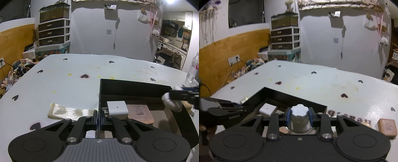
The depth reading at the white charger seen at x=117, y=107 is 190 millimeters.
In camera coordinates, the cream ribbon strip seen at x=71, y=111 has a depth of 206 millimeters.
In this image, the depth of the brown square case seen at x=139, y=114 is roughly 193 millimeters.
